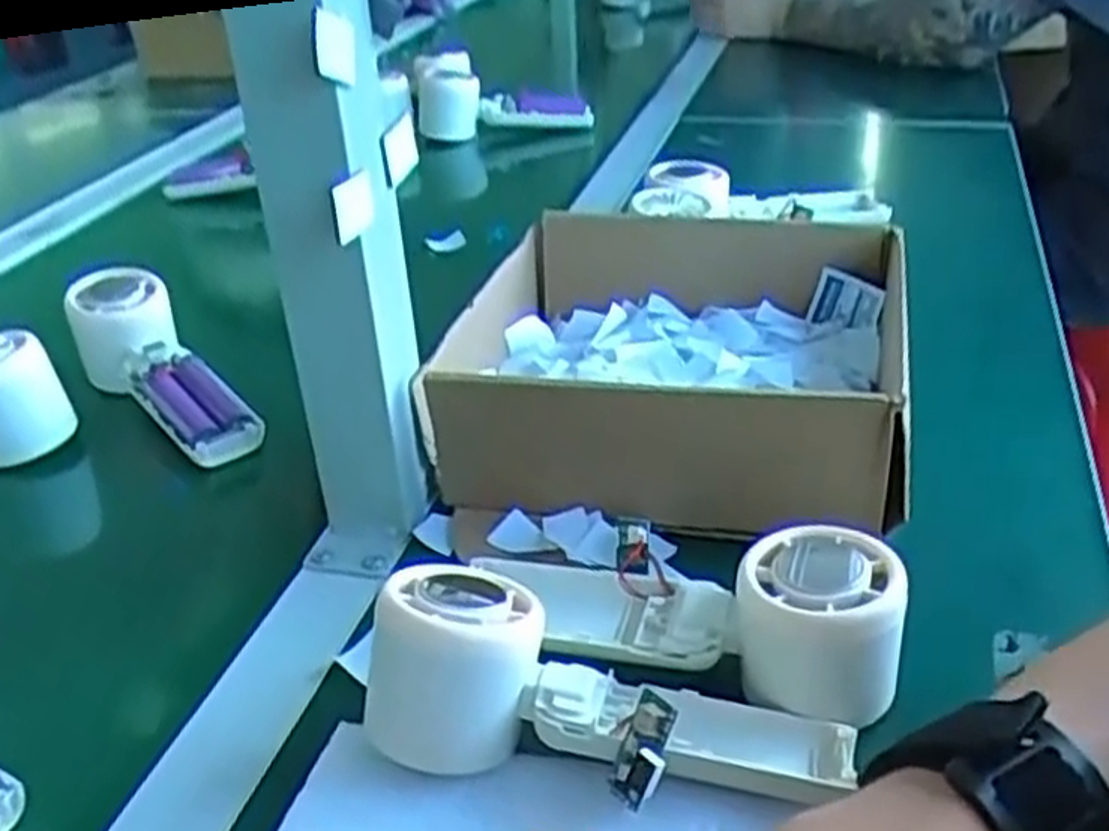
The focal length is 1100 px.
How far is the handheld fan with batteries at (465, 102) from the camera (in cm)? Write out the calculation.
Edges: (417, 124), (588, 105)
True size ≈ 17.1 cm
Size in the image = √((588 − 417)² + (124 − 105)²) = 172 px
Distance from the camera = focal length × true size / size in the image = 1100 × 17.1 / 172 = 109.4 cm
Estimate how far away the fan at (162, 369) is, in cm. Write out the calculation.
Edges: (85, 274), (223, 466)
True size ≈ 13.4 cm
Size in the image = √((223 − 85)² + (466 − 274)²) = 236 px
Distance from the camera = focal length × true size / size in the image = 1100 × 13.4 / 236 = 62.5 cm
